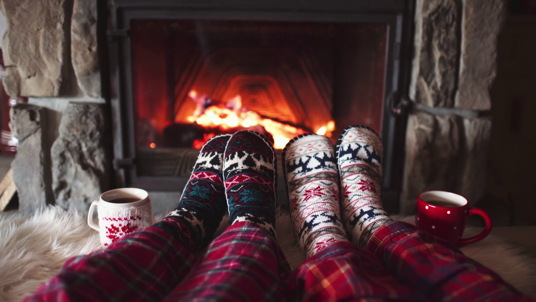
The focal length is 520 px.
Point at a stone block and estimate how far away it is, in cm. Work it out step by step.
Pixel: (80, 157)
Edge pixels: (76, 208), (86, 103)
Apparent span = sqrt((86 - 76)^2 + (208 - 103)^2) = 105 px
Actual span: about 23.4 cm
Distance = focal length * actual span / apparent span = 520 * 23.4 / 105 = 115.9 cm
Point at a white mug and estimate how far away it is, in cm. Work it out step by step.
Pixel: (120, 213)
Edge pixels: (91, 227), (150, 199)
Apparent span = sqrt((150 - 91)^2 + (227 - 199)^2) = 65 px
Actual span: about 10.8 cm
Distance = focal length * actual span / apparent span = 520 * 10.8 / 65 = 86.4 cm
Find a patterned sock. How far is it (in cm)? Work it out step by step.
Pixel: (361, 183)
Edge pixels: (358, 125), (364, 246)
Apparent span = sqrt((364 - 358)^2 + (246 - 125)^2) = 121 px
Actual span: about 23.9 cm
Distance = focal length * actual span / apparent span = 520 * 23.9 / 121 = 102.7 cm
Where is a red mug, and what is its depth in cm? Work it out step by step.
Pixel: (447, 216)
Edge pixels: (417, 204), (489, 233)
Apparent span = sqrt((489 - 417)^2 + (233 - 204)^2) = 78 px
Actual span: about 13.3 cm
Distance = focal length * actual span / apparent span = 520 * 13.3 / 78 = 88.7 cm
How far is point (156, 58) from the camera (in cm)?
122.5
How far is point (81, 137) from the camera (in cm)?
114.5
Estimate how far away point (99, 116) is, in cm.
114.4
